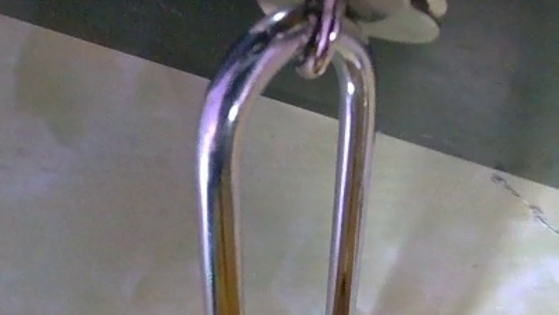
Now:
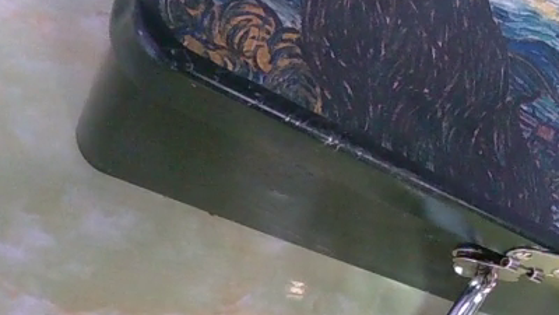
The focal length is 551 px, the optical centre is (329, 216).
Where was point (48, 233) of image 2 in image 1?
out of view
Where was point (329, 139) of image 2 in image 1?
out of view
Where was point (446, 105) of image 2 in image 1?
out of view
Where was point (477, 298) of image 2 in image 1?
moved
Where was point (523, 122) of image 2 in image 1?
out of view
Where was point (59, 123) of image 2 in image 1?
out of view
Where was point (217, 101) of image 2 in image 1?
out of view
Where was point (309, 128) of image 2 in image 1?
out of view
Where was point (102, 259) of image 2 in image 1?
out of view
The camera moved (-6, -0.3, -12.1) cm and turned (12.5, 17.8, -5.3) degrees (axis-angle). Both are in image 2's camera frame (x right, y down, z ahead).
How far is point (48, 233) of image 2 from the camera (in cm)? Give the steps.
Same point in image 1: out of view, so can't triangulate
Depth by eye ≈ 16.0 cm
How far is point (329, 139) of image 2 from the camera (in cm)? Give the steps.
Same point in image 1: out of view, so can't triangulate
Depth by eye ≈ 11.4 cm
